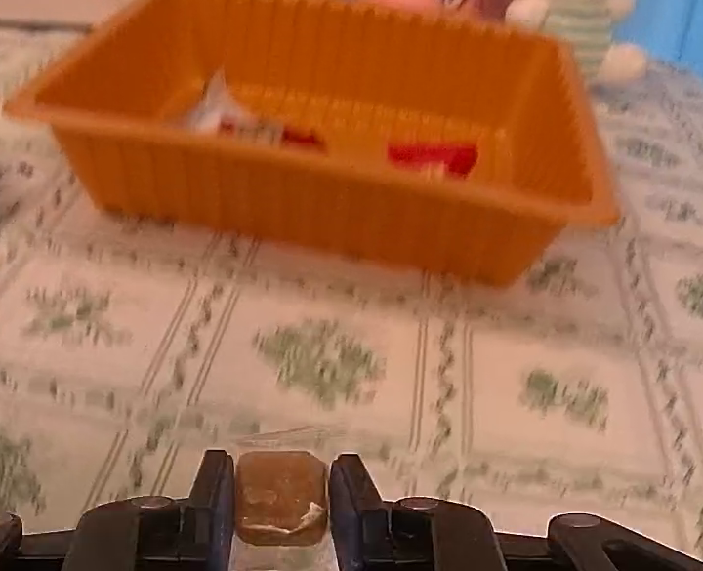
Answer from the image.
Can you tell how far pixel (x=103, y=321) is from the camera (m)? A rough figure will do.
about 0.29 m
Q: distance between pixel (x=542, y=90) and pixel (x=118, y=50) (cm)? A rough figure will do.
about 25 cm
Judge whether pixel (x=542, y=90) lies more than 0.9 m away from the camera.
no
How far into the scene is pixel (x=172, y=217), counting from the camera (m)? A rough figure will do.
about 0.34 m
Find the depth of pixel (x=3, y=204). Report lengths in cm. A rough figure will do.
about 17 cm
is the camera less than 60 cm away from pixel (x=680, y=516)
yes
